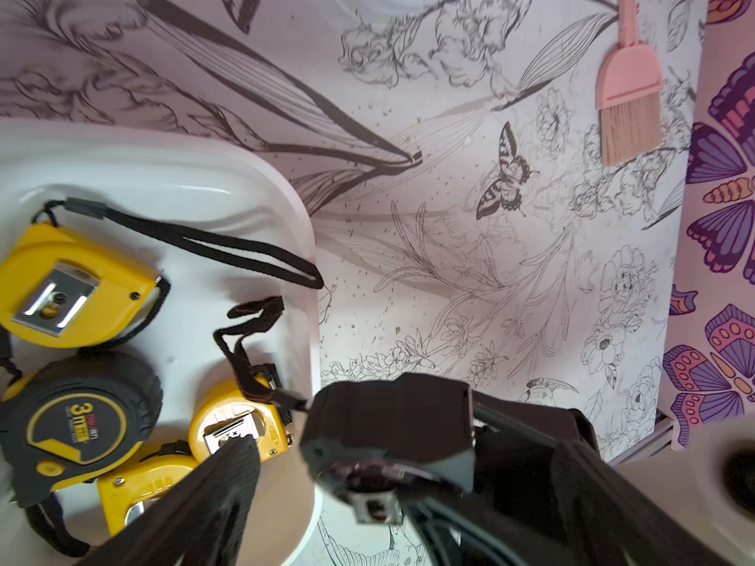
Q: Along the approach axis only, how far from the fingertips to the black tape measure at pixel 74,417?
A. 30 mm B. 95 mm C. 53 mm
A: C.
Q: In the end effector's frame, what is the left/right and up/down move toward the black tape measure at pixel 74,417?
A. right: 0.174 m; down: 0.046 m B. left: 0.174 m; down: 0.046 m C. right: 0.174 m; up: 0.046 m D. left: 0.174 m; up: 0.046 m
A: B.
